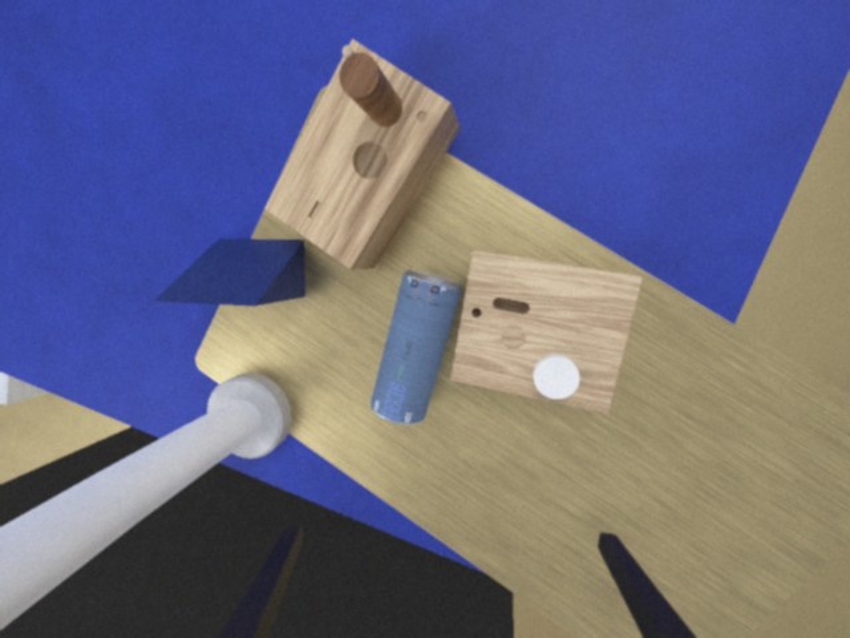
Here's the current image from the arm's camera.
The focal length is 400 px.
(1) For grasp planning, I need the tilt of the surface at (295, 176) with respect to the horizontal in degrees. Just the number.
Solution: 0
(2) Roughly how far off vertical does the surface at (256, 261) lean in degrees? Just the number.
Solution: 34
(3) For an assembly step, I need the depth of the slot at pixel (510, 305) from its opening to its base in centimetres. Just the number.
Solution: 1.6
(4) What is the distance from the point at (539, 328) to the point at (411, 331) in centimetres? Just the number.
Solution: 10.6
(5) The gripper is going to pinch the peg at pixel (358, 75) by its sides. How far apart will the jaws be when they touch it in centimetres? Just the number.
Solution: 2.6
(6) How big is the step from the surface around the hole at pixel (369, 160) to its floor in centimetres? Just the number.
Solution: 0.9
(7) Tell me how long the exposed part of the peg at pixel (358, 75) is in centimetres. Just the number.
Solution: 5.7
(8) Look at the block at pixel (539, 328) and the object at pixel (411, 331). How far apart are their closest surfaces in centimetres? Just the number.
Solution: 0.4
